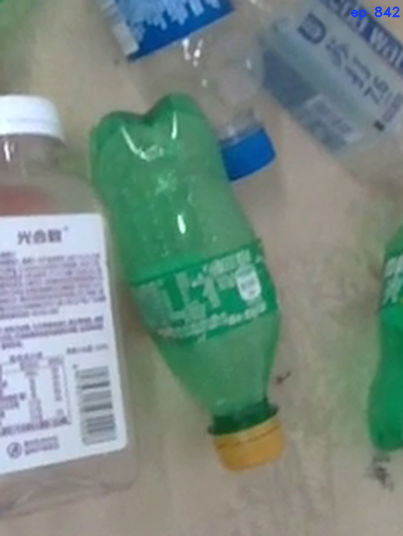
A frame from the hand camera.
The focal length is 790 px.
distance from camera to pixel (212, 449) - 37.3 cm.
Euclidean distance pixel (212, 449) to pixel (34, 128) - 16.7 cm.
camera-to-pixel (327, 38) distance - 37.3 cm.
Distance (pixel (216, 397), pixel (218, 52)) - 14.9 cm.
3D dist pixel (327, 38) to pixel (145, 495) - 22.8 cm.
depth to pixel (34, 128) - 31.2 cm.
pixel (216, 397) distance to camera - 33.5 cm.
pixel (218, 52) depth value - 34.2 cm.
